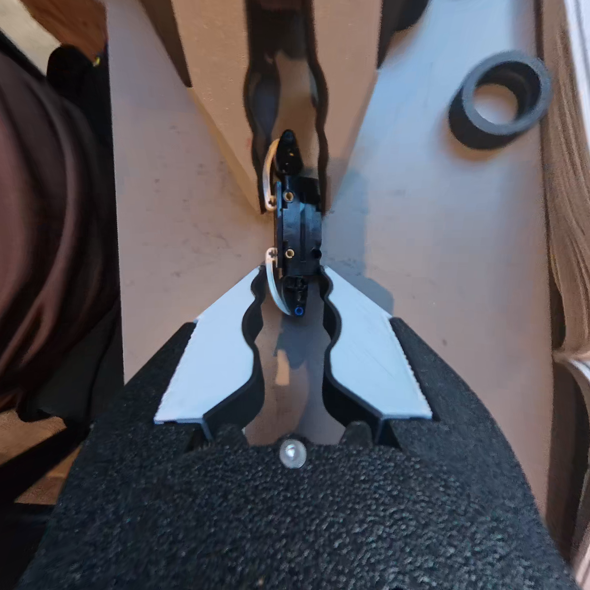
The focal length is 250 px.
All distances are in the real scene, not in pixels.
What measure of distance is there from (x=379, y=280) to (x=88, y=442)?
143 millimetres

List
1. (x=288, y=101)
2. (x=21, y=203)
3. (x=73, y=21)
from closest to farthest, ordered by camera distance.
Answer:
1. (x=288, y=101)
2. (x=21, y=203)
3. (x=73, y=21)

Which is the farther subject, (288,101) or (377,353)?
(288,101)

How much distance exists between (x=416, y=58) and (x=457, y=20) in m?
0.028

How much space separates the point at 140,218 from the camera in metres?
0.167

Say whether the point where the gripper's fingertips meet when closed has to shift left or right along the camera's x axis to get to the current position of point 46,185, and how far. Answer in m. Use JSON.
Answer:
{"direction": "left", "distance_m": 0.197}

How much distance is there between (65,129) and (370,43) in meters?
0.268

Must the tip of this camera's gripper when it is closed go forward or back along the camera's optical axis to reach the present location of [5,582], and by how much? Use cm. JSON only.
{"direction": "forward", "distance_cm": 3.2}

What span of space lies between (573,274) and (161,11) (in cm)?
21.0

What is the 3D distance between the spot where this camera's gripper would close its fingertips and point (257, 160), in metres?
0.063

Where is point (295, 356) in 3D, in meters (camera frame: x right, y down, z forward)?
(0.000, 0.039, 0.159)

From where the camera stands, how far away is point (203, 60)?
0.308ft

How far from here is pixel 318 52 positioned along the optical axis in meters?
0.095

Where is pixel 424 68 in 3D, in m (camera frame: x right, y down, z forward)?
(0.074, -0.130, 0.142)

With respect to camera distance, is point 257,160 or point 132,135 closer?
point 257,160

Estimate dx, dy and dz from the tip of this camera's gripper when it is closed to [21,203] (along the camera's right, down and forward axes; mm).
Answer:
(-198, -52, 27)

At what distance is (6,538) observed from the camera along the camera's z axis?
0.185m

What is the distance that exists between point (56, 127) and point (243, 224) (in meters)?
0.208

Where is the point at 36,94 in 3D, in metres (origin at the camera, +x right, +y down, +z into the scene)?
(-0.223, -0.173, 0.214)

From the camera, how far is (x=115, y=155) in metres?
0.167

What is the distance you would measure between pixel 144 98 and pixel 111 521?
217 mm

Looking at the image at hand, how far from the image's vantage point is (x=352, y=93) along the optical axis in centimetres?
10.4

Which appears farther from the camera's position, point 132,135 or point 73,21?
point 73,21

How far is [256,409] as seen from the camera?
0.243 ft

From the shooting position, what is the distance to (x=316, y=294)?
0.156m

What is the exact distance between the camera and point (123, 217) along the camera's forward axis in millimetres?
168

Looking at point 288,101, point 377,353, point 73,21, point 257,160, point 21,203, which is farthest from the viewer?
point 73,21
